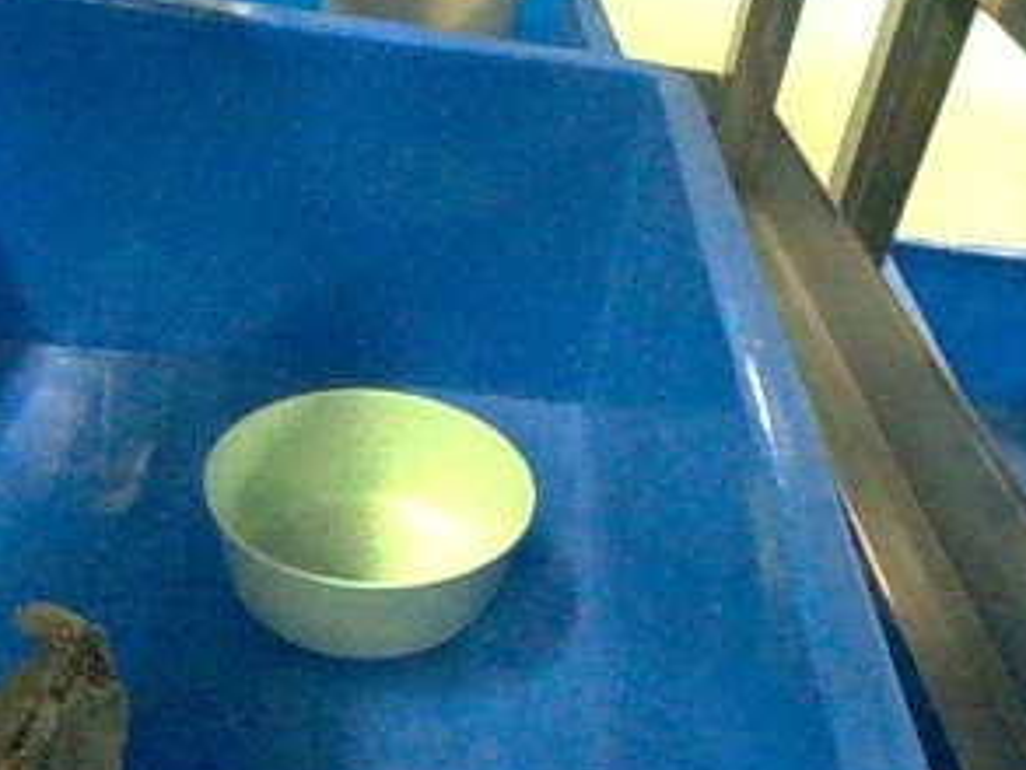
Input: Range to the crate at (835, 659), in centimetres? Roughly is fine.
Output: Approx. 29 cm
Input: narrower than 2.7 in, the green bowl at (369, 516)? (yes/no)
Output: No
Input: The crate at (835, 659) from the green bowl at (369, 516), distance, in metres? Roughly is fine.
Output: Approx. 0.31 m
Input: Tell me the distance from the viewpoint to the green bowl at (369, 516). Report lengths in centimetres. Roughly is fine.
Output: Approx. 57 cm
